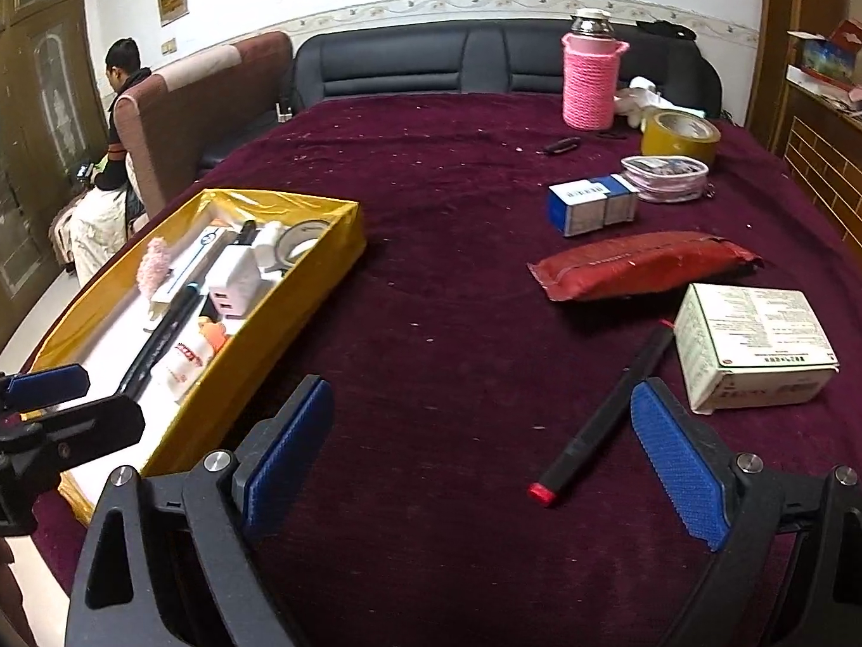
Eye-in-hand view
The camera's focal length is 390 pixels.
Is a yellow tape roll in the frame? yes
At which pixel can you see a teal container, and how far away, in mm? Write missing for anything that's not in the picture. missing
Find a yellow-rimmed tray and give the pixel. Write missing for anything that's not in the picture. (311,270)
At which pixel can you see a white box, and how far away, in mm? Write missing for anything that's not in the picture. (752,343), 181 mm
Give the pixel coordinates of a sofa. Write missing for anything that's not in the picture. (488,54)
